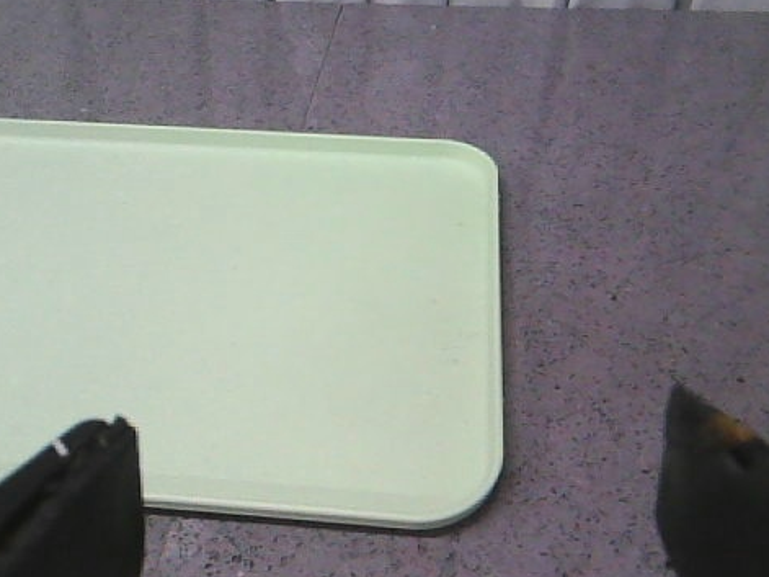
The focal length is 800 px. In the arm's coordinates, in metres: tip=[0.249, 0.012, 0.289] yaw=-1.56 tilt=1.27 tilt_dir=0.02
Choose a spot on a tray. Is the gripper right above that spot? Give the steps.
Tray: pixel (276, 301)
Where the gripper would land: below the picture
Error right in the picture ≈ -0.063 m
Error up in the picture ≈ 0.226 m
Picture right, in the arm's axes = (cos(yaw), sin(yaw)) = (cos(-1.56), sin(-1.56)) = (0.011, -1.000)
Picture up, in the arm's axes = (-sin(yaw), cos(yaw)) = (1.000, 0.011)
Move = error right · picture right + error up · picture up = -0.063 · (0.011, -1.000) + 0.226 · (1.000, 0.011) = (0.225, 0.065) m
Goal = tip + move = (0.249, 0.012) + (0.225, 0.065) = (0.474, 0.077) m
Distance to move = √(0.225² + 0.065²) = 0.234 m
Lined up (within 0.02 m)? 0.234 ≥ 0.02, so no
